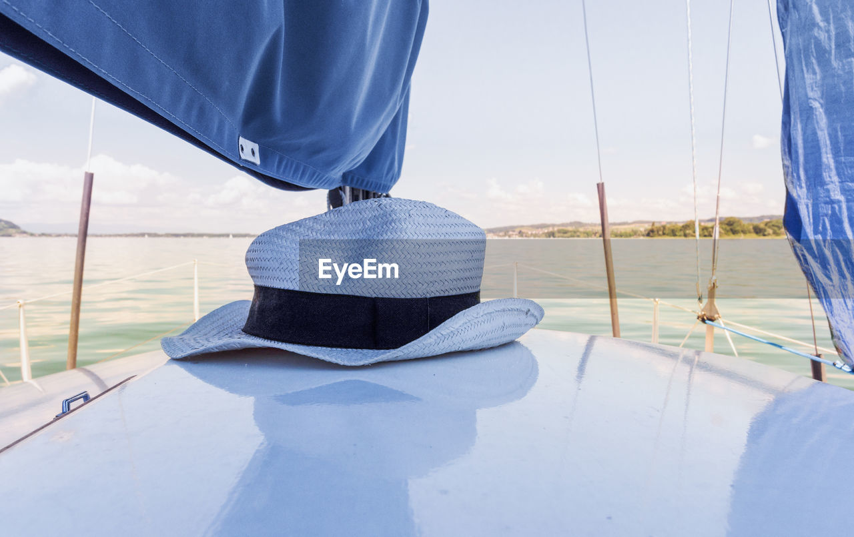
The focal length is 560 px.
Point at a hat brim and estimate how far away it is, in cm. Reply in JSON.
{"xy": [430, 344], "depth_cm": 44.5}
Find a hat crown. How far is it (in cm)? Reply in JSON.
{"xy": [379, 241], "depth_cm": 46.9}
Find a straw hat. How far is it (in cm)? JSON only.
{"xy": [363, 290], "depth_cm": 45.9}
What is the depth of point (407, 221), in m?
0.485
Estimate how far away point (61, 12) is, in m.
0.232
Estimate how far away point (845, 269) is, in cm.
45.9
